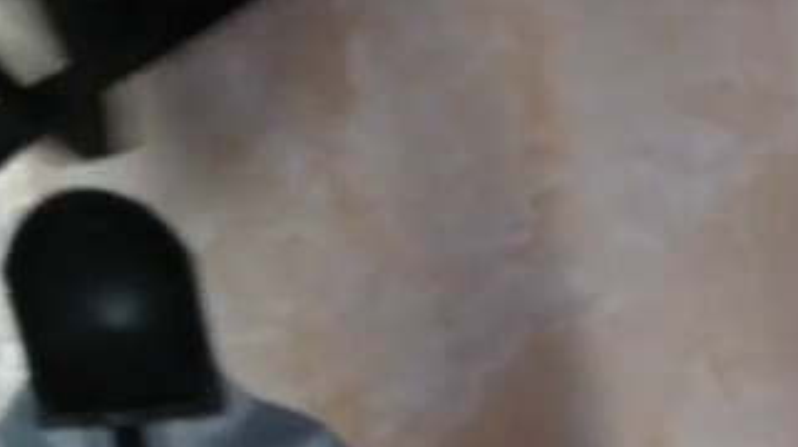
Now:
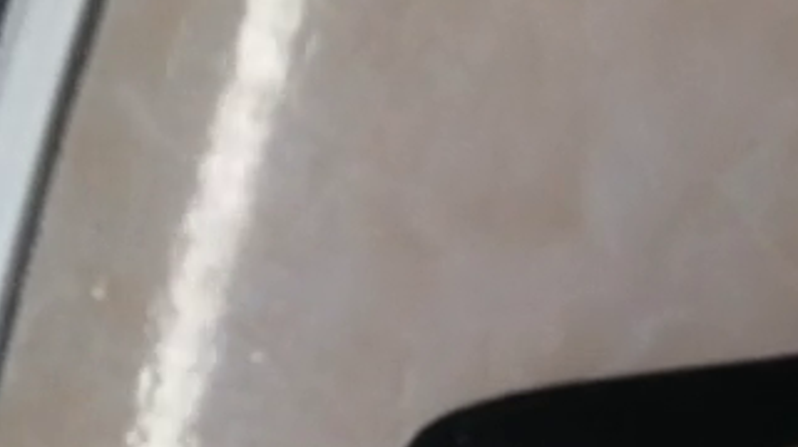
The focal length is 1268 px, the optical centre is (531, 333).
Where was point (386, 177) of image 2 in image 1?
out of view
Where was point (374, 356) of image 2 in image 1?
out of view
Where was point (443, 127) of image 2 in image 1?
out of view
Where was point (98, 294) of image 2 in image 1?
out of view
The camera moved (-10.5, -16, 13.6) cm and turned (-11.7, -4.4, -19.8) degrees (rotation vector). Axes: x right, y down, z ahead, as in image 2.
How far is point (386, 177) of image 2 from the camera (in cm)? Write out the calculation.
Same point in image 1: out of view, so can't triangulate
Depth by eye ~ 16.4 cm
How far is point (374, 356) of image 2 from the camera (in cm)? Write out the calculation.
Same point in image 1: out of view, so can't triangulate
Depth by eye ~ 16.2 cm
